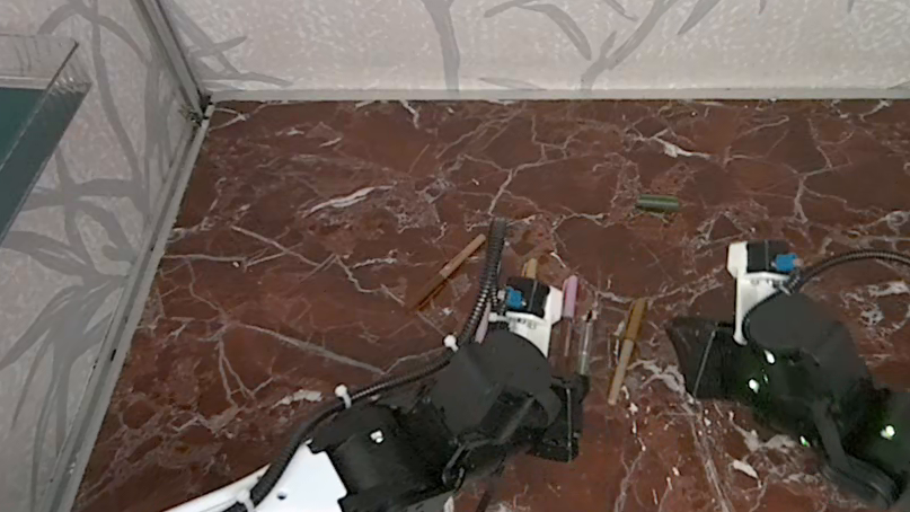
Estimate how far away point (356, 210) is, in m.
1.113
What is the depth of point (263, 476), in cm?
51.9
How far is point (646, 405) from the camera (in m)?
0.934
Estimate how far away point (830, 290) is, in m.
1.031
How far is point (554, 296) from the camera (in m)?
0.709
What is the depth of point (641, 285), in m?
1.037
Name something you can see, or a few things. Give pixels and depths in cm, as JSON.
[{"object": "brown pen", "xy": [474, 245], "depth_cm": 107.1}]
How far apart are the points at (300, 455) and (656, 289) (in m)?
0.573
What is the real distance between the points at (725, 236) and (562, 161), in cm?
24.8
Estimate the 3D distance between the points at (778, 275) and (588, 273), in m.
0.357
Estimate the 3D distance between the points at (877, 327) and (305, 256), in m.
0.715
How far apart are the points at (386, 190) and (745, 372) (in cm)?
60.0
